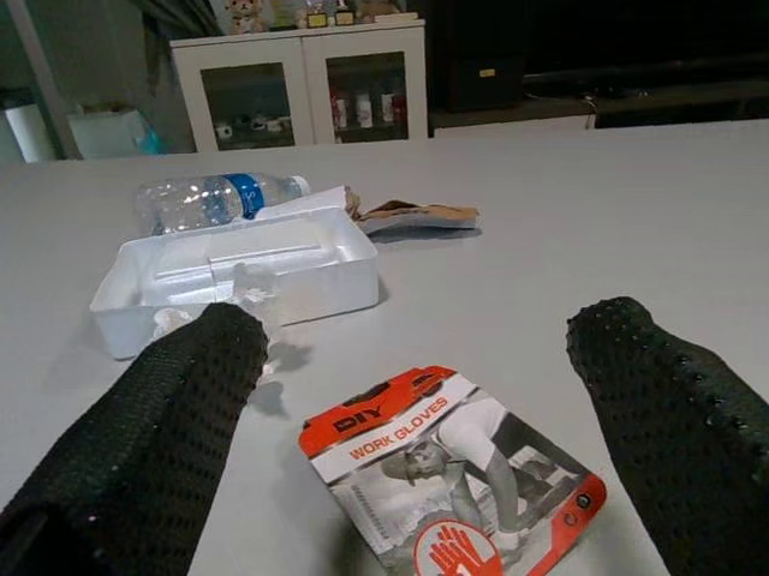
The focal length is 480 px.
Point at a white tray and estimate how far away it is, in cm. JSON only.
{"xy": [303, 240], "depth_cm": 29.3}
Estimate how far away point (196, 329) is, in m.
0.082
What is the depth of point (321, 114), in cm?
138.6
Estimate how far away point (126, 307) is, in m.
0.240
